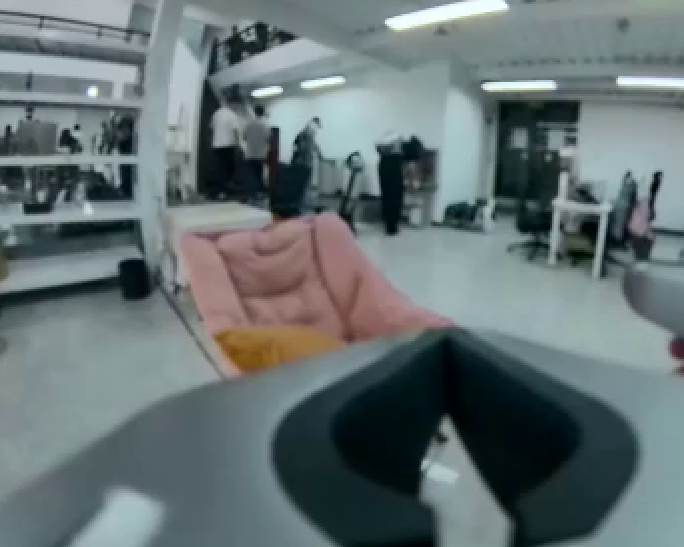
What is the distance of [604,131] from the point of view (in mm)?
3321

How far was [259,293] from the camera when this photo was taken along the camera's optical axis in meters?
1.05

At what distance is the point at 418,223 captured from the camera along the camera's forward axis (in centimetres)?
449.5

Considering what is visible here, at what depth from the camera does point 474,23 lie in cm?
235.5

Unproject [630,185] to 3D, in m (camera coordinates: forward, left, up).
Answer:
(1.954, -2.741, 0.688)

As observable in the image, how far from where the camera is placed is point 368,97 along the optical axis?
4.48m

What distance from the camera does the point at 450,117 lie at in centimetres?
386.1

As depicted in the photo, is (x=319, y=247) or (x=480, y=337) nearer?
(x=480, y=337)

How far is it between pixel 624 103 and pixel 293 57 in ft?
18.82

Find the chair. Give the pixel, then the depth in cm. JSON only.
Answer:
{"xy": [301, 275], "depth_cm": 115.5}

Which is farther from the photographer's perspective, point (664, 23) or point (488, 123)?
point (488, 123)

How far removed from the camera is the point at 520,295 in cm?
224.4

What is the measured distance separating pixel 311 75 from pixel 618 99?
553.2 centimetres

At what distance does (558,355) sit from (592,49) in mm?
4711

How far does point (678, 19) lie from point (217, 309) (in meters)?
4.29

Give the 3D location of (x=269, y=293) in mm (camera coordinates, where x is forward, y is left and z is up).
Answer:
(1080, 241, -70)

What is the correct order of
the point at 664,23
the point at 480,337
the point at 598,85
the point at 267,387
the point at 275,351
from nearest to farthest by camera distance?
the point at 267,387 → the point at 480,337 → the point at 275,351 → the point at 664,23 → the point at 598,85

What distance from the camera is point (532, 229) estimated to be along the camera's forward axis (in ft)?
9.74
